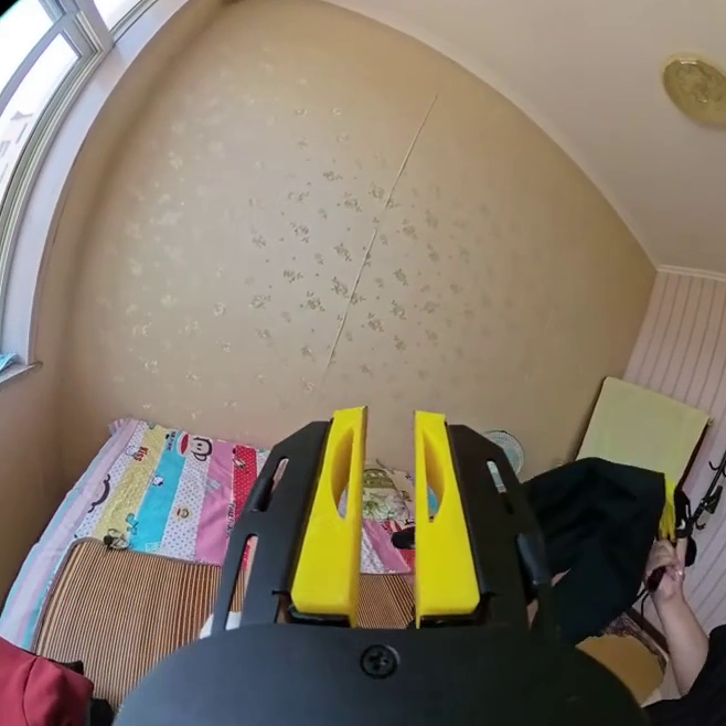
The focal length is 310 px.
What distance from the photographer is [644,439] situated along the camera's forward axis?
184.1 centimetres

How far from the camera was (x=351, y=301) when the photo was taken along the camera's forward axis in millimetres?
1646

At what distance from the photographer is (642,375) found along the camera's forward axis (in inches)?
88.75

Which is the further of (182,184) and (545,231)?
(545,231)

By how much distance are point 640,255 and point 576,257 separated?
3.706 ft

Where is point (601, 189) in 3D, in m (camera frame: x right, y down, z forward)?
(1.890, -1.561, 1.912)

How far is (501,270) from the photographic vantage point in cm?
186.4

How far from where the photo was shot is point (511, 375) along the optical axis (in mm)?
2046

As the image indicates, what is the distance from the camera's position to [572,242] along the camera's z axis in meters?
1.98

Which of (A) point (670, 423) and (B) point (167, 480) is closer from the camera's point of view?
(B) point (167, 480)

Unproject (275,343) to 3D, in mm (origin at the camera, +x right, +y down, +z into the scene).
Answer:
(-448, -106, 1576)

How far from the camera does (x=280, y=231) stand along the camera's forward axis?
1465 mm

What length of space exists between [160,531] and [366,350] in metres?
1.30

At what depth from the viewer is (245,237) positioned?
1.42 meters

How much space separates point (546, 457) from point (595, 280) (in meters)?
1.60

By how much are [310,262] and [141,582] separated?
1.49 meters

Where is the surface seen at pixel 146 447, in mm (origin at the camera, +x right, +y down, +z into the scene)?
(-1072, 359, 1284)

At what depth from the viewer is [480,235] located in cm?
177.2

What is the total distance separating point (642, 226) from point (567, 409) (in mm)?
1847

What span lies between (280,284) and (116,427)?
3.738 feet
